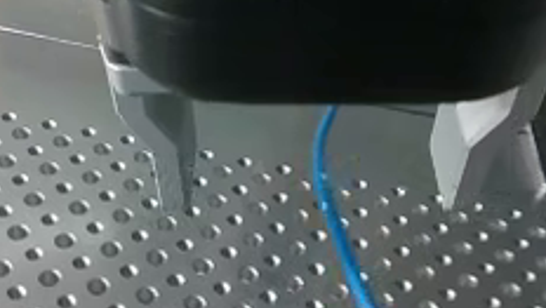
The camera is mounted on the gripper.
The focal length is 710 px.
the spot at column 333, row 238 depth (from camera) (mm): 332
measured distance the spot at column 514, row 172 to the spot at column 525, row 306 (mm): 91
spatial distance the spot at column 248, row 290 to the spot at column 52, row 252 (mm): 84
